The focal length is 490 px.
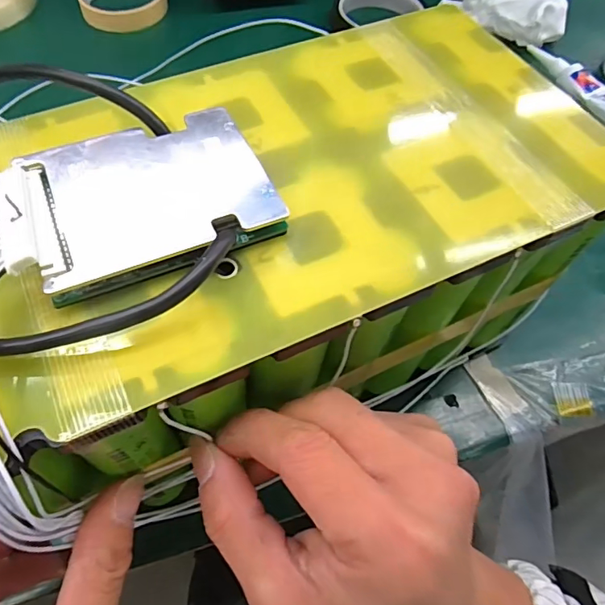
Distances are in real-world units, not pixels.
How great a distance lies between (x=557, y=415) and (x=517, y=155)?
16.8 centimetres

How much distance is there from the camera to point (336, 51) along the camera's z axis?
229mm

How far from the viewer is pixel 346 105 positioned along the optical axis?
0.21m

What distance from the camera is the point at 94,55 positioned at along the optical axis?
476 millimetres

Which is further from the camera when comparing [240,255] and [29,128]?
[29,128]

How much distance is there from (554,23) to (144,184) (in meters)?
0.46

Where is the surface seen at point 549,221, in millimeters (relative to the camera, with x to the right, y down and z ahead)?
(88, -29, 184)

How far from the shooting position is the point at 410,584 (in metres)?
0.14

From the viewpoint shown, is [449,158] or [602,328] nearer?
[449,158]

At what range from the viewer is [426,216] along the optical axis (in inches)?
7.22

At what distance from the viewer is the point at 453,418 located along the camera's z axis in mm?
297

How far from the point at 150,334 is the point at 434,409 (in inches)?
7.98

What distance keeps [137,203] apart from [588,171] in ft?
0.56

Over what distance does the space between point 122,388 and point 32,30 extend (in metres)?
0.50

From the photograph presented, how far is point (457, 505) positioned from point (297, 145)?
140 mm

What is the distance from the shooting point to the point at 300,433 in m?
0.16

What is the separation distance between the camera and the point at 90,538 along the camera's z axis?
170 millimetres

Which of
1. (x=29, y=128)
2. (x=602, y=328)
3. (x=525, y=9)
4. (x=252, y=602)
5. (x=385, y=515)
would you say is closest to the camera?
(x=385, y=515)

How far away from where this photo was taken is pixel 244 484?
0.17 metres

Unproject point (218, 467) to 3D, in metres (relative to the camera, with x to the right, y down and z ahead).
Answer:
(-0.030, 0.059, 0.175)

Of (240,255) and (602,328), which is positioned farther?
(602,328)

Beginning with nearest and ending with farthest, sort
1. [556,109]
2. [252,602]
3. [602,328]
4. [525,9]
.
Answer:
[252,602], [556,109], [602,328], [525,9]

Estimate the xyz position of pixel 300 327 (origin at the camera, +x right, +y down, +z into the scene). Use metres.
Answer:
(-0.001, 0.008, 0.157)
